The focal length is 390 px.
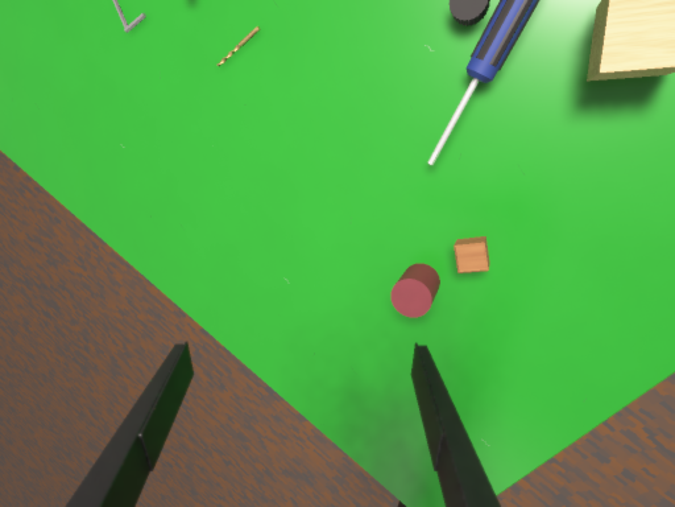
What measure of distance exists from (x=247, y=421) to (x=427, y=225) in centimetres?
165.4

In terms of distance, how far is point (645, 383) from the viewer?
27.8 cm

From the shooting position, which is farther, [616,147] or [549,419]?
[549,419]

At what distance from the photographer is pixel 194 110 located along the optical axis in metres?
0.36

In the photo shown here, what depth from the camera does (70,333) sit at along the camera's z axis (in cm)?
204.3

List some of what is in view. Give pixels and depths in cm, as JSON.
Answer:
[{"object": "cube", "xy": [472, 255], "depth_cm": 27.9}, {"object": "cap", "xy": [468, 11], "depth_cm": 24.5}, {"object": "cylinder", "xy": [415, 291], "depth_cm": 28.5}, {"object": "block", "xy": [633, 40], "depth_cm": 19.9}, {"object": "screwdriver", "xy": [491, 53], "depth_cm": 24.2}]

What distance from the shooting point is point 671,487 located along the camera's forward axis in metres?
1.10

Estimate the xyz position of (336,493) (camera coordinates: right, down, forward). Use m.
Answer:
(-0.003, 0.979, 1.616)

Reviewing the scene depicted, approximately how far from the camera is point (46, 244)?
6.276ft

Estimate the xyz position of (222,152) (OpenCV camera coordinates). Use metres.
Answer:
(-0.106, -0.092, 0.361)

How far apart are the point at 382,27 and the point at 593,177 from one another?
176mm

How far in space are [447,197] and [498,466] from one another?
0.24 m

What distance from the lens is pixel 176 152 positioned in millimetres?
382

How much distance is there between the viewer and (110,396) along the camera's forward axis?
6.769 feet

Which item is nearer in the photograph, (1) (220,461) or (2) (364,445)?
(2) (364,445)

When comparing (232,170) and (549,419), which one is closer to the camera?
(549,419)

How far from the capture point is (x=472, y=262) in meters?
0.28

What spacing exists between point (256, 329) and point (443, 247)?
209mm
